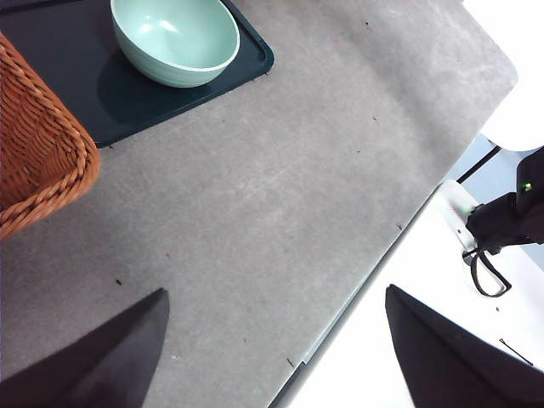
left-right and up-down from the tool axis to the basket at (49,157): Left by 16.7 cm, then up by 0.4 cm
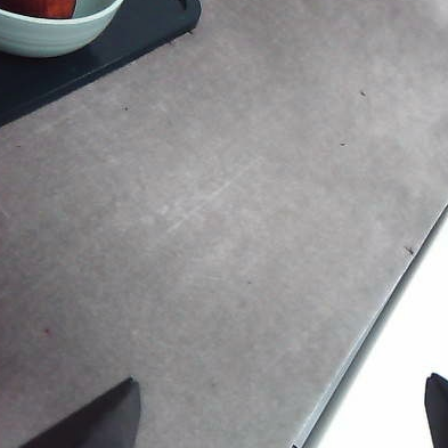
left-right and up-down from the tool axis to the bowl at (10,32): Left by 14.8 cm, then up by 9.1 cm
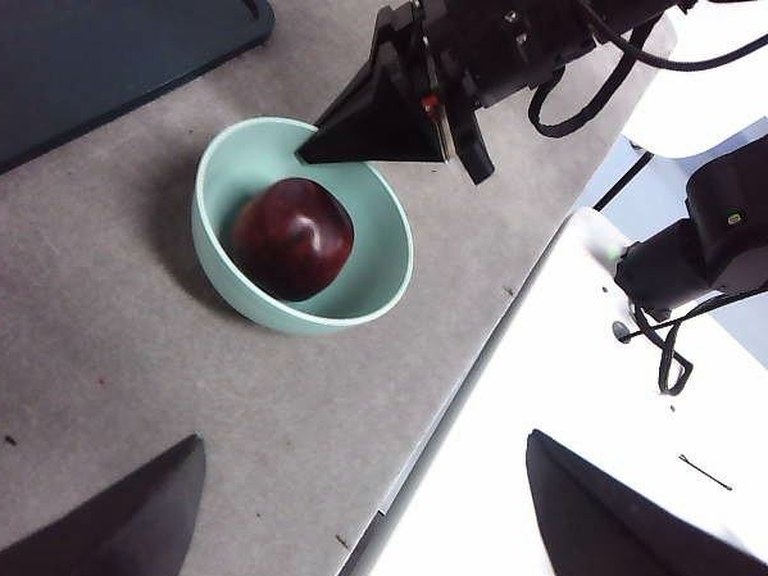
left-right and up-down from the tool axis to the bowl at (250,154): Left by 6.5 cm, then up by 3.8 cm
